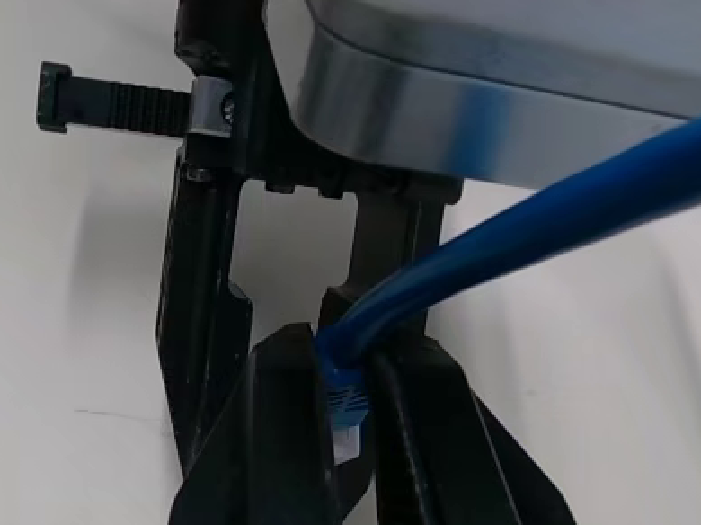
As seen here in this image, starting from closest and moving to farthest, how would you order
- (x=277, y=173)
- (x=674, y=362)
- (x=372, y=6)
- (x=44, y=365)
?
(x=372, y=6), (x=277, y=173), (x=44, y=365), (x=674, y=362)

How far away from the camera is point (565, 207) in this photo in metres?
0.065

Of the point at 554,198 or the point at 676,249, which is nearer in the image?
the point at 554,198

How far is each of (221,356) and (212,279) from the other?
0.048 feet

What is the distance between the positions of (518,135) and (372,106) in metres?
0.014

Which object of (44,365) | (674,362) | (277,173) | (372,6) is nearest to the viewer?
(372,6)

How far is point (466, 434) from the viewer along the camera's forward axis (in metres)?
0.070

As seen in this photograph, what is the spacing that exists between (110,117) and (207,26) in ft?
0.118

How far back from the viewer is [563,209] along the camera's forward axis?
6.5 cm

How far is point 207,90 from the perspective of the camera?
0.114m

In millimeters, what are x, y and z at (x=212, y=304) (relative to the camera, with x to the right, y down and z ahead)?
(-25, 8, 124)

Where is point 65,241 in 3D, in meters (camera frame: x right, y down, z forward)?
(-0.069, -0.005, 0.165)

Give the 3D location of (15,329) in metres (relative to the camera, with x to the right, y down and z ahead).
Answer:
(-0.075, 0.015, 0.152)

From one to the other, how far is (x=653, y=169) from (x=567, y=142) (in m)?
0.010

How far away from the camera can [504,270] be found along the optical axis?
66mm

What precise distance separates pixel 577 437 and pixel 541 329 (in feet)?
0.096

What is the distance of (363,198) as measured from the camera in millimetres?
141

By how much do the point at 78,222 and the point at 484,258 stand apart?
129 mm

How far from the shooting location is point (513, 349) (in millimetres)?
188

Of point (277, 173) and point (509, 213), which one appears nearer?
point (509, 213)

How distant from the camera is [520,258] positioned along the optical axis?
0.216ft

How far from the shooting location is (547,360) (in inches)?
7.49
